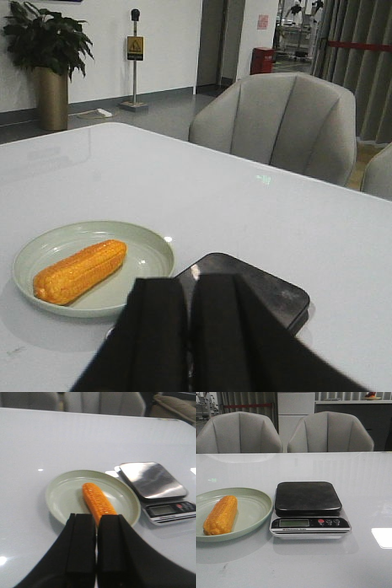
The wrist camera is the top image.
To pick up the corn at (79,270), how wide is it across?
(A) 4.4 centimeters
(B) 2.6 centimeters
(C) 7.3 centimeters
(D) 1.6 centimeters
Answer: (A) 4.4 centimeters
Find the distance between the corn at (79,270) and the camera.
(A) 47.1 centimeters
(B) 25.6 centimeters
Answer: (A) 47.1 centimeters
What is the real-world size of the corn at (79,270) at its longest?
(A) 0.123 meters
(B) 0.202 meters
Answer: (A) 0.123 meters
